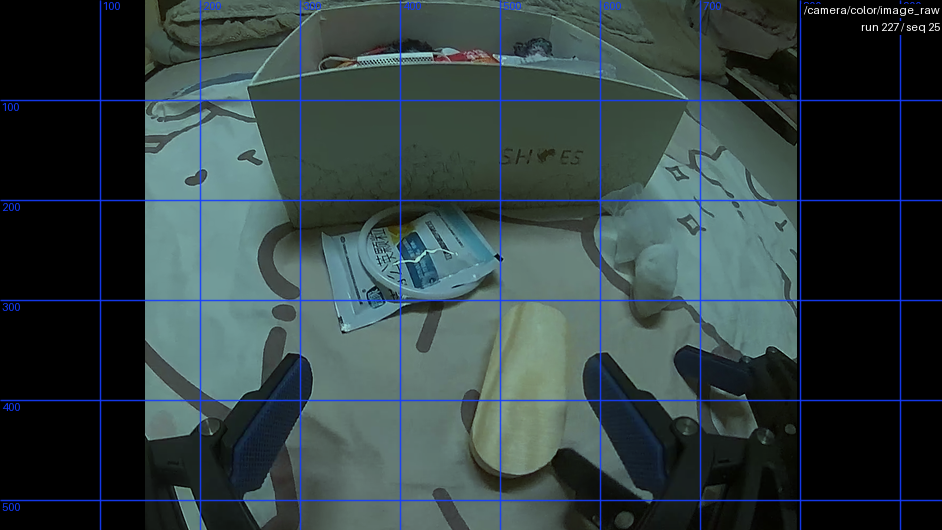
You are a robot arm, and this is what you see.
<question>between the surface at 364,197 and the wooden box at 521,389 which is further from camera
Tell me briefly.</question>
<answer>The surface at 364,197 is deeper.</answer>
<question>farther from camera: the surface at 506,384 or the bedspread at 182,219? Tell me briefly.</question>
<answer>The bedspread at 182,219 is the more distant one.</answer>
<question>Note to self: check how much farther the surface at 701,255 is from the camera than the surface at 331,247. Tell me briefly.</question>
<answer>About 5.5 cm.</answer>
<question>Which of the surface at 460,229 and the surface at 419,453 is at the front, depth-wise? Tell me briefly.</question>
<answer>The surface at 419,453 is closer to the camera.</answer>
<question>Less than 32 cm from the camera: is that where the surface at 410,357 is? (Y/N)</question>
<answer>Y.</answer>
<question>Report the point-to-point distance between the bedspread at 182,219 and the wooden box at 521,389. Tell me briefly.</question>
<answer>They're about 28.0 cm apart.</answer>
